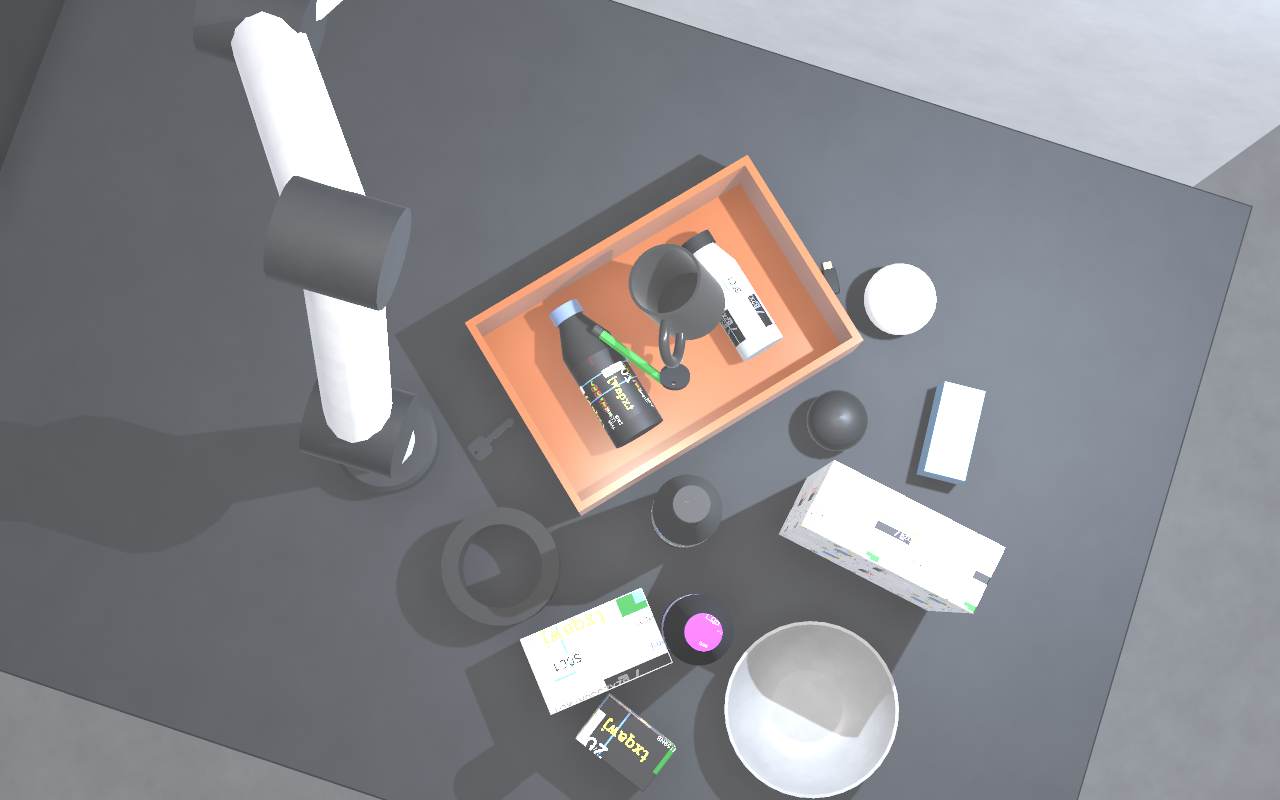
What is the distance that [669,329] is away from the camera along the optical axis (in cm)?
151.9

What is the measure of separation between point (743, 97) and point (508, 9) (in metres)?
0.24

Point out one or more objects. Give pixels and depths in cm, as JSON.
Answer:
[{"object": "bottle", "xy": [739, 299], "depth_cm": 158.8}, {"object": "bowl", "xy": [811, 709], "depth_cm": 158.9}]

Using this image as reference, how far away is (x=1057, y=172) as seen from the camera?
1651 mm

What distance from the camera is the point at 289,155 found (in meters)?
1.18

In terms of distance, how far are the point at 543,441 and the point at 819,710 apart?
357 millimetres

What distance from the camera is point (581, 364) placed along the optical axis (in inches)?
62.07

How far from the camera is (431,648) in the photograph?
159.7 centimetres

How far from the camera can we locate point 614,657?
1534 millimetres

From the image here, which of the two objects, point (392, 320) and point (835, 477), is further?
point (392, 320)

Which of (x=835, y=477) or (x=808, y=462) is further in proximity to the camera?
(x=808, y=462)

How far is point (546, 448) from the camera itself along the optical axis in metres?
1.54

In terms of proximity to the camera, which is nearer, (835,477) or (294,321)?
(835,477)

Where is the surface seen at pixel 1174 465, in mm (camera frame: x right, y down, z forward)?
(503, 62, 1620)

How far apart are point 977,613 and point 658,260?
443 millimetres

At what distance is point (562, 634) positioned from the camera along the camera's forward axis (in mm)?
1536

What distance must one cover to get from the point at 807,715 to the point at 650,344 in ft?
1.23

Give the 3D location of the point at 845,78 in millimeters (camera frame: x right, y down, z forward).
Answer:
(198, -310, 1660)
